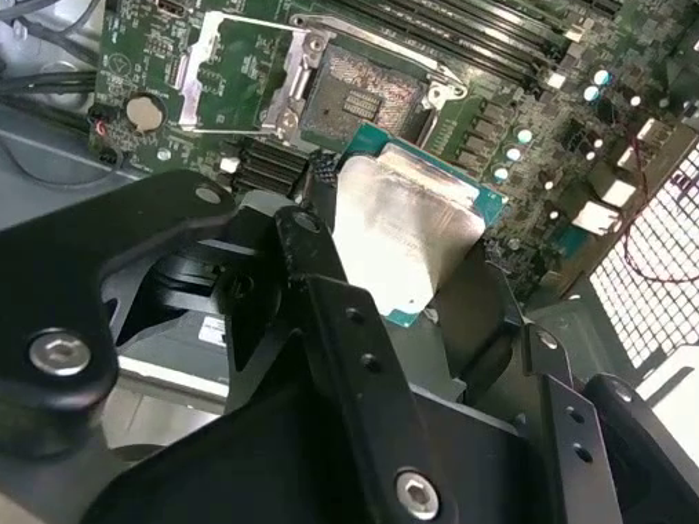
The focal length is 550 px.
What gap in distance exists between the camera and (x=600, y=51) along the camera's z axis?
0.28 meters

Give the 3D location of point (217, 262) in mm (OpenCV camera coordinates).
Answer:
(-25, 0, 103)

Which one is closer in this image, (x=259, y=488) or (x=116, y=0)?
(x=259, y=488)

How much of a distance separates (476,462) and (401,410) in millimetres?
16

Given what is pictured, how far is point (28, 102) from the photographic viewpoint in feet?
1.08

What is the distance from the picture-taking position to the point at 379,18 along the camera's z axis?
0.28m

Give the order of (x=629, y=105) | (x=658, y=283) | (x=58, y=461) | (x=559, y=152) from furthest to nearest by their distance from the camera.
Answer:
(x=559, y=152), (x=629, y=105), (x=658, y=283), (x=58, y=461)

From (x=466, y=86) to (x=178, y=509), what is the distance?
0.28 metres

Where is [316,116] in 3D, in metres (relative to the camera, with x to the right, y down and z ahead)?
(-0.019, -0.082, 0.310)

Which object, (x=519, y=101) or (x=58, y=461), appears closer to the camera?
(x=58, y=461)

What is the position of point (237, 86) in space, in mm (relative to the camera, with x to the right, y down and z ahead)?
(-62, -98, 305)

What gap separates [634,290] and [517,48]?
14.2 cm

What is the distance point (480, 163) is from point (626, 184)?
82 mm

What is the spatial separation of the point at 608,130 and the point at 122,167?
289 millimetres

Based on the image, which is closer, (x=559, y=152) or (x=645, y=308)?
(x=645, y=308)

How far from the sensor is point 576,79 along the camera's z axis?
293mm

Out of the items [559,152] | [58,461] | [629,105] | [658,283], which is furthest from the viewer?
[559,152]

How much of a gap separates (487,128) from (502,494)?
26.2cm

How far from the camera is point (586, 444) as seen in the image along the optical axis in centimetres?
8.5

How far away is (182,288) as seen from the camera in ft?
0.34

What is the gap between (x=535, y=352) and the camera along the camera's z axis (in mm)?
110

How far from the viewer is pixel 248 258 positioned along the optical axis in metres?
0.10

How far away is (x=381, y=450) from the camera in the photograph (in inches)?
2.55
